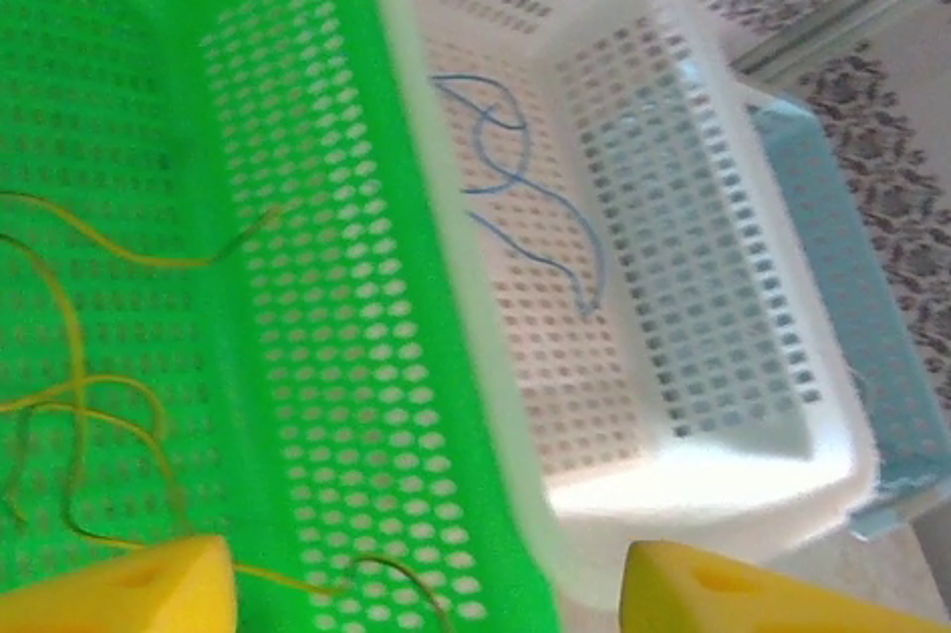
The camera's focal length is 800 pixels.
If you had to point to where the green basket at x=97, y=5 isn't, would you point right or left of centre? right
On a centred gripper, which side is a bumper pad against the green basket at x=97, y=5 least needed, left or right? right
